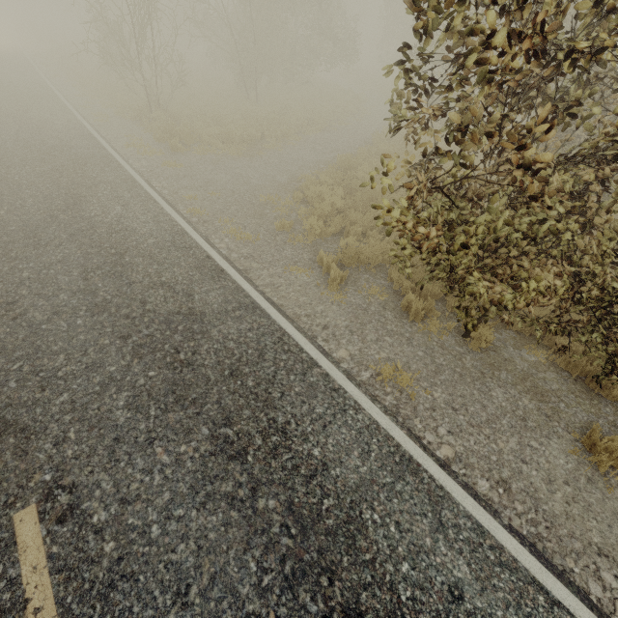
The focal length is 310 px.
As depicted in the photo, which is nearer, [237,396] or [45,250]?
[237,396]

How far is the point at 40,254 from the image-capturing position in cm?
593

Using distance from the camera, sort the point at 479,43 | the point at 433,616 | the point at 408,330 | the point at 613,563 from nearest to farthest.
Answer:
the point at 479,43
the point at 433,616
the point at 613,563
the point at 408,330

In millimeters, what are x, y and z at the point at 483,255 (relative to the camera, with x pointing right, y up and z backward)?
(2455, 755, -4352)

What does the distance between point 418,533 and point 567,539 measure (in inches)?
70.4

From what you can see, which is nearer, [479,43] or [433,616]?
[479,43]

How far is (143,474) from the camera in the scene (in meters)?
3.31

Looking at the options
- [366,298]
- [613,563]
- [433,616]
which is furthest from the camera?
[366,298]

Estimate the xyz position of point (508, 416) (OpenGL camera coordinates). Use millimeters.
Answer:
(2924, -1579, -4531)

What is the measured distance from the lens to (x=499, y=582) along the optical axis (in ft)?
9.75

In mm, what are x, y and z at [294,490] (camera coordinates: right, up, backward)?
(-152, -1967, -3357)

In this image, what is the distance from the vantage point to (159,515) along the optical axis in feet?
10.0

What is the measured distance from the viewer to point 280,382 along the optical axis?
4.37 m

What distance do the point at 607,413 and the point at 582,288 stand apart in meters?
2.53

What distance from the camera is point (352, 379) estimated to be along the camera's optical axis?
4676 millimetres

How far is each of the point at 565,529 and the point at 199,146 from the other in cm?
1468

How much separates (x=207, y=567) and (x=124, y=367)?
8.76 feet

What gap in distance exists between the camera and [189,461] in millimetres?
3451

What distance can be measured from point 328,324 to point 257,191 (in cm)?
599

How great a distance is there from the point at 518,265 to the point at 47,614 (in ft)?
18.3

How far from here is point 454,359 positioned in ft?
17.2

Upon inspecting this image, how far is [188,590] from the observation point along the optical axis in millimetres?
2676

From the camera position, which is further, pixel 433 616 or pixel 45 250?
pixel 45 250
